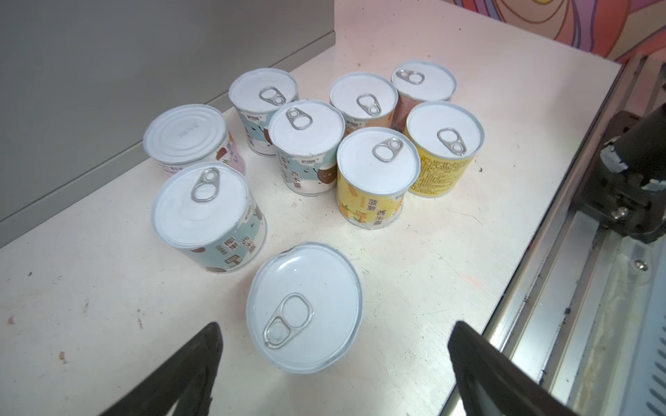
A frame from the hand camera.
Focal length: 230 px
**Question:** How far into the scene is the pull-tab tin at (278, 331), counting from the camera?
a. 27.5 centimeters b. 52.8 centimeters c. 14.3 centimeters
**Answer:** c.

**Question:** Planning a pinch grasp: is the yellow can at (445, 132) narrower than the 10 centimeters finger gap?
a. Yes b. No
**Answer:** a.

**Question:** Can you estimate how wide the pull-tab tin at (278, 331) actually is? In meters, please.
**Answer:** 0.020 meters

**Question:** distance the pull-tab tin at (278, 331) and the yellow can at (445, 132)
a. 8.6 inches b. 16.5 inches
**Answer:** a.

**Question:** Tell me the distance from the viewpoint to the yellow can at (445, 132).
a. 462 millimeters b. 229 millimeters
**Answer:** b.

